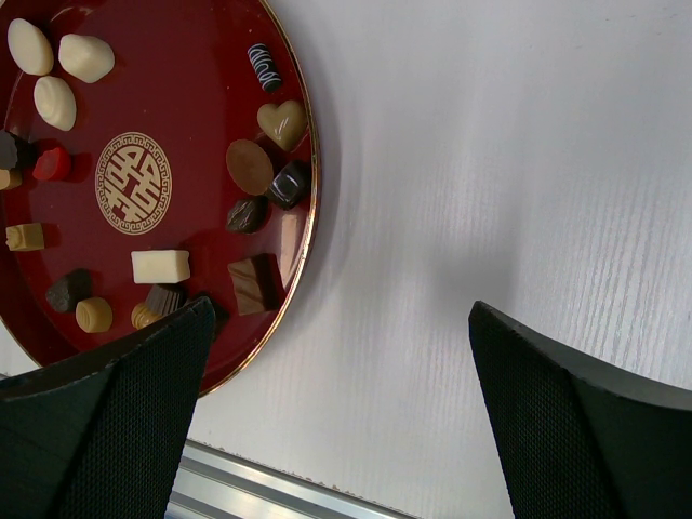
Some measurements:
Q1. In a frame centered on the tan round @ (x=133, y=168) with image x pointing right, is the x coordinate of the dark striped roll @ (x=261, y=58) positive or negative?
A1. Positive

Q2. If the dark striped roll is towed to the right on screen, is it being pulled toward the tan round?
A2. No

